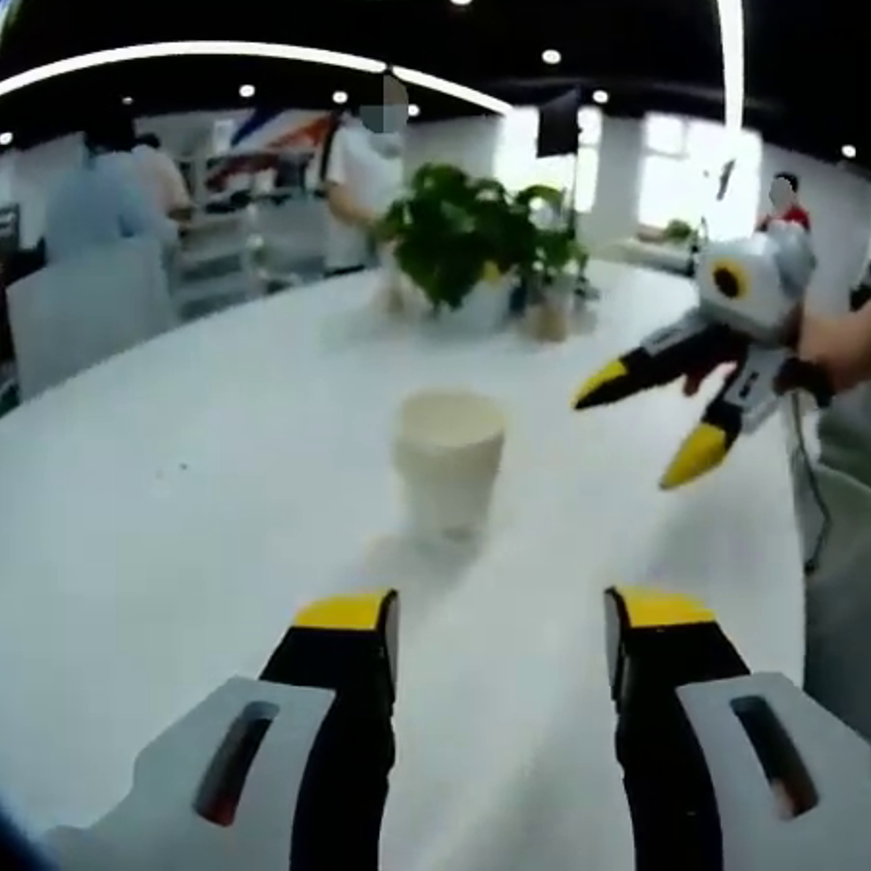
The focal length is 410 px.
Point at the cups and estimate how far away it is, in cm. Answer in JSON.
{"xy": [451, 457], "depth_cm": 23.4}
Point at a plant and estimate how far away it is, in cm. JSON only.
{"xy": [476, 236], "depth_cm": 60.2}
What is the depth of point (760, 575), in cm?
27.6
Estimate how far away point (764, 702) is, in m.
0.048
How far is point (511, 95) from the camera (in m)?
4.375
